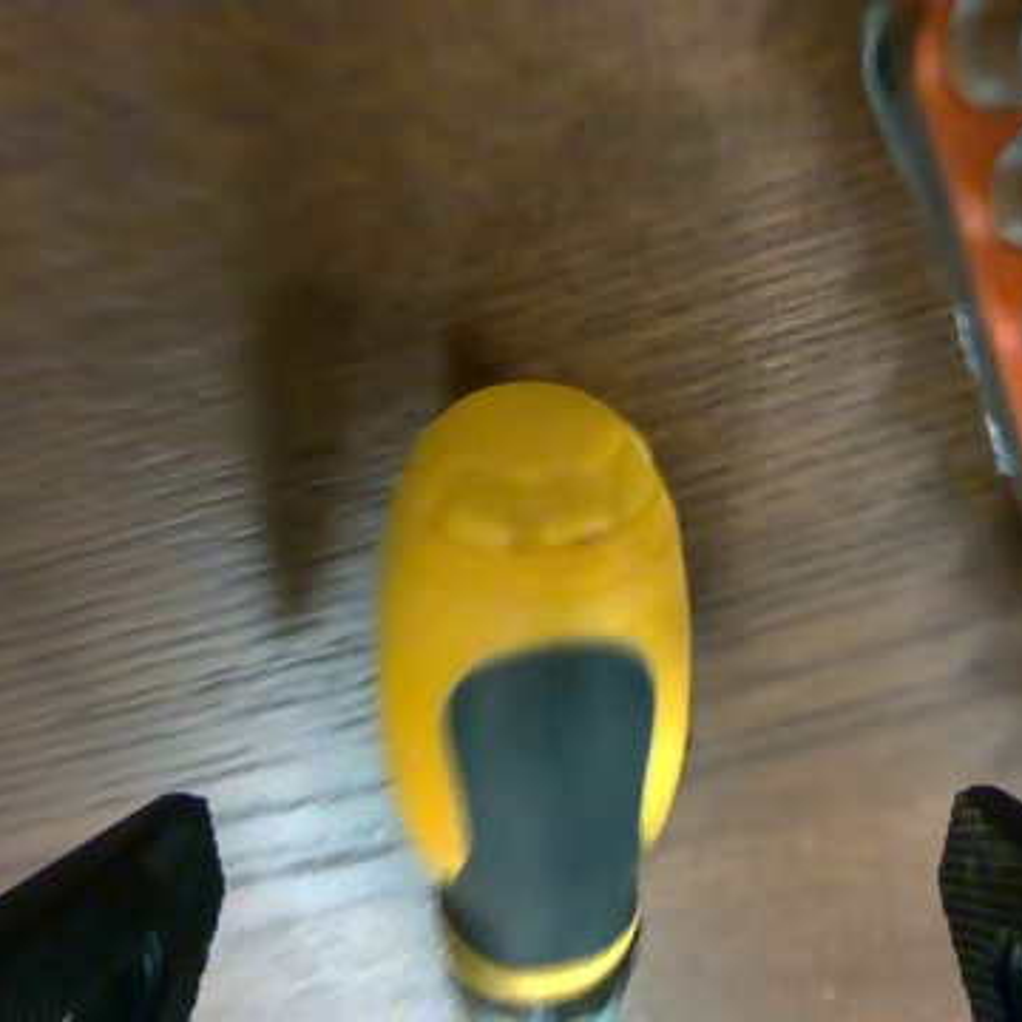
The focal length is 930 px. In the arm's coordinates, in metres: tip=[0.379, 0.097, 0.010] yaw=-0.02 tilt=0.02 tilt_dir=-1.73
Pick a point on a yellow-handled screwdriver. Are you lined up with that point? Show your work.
Yellow-handled screwdriver: at (537, 620)
Going straight down, the gripper lands at: (580, 839)
Error right in the picture ≈ -0.004 m
Error up in the picture ≈ 0.033 m
Picture right, in the arm's axes = (cos(yaw), sin(yaw)) = (cos(-0.02), sin(-0.02)) = (1.000, -0.020)
Picture up, in the arm's axes = (-sin(yaw), cos(yaw)) = (0.020, 1.000)
Move = error right × picture right + error up × picture up = -0.004 × (1.000, -0.020) + 0.033 × (0.020, 1.000) = (-0.003, 0.033) m
New position = tip + move = (0.379, 0.097) + (-0.003, 0.033) = (0.376, 0.130) m
Length of the move = √((-0.003)² + 0.033²) = 0.033 m
Lined up (within 0.02 m)? 0.033 ≥ 0.02, so no
